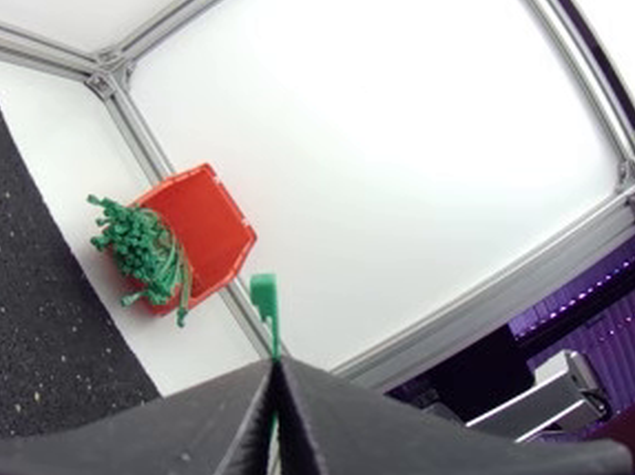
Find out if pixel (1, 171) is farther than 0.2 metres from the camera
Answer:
Yes
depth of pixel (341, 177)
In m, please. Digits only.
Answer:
0.86
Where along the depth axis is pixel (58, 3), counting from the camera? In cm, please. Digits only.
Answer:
60
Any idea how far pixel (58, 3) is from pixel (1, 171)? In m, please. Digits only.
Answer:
0.32
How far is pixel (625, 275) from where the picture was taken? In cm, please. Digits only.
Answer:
250
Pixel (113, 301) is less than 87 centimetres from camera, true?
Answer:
Yes
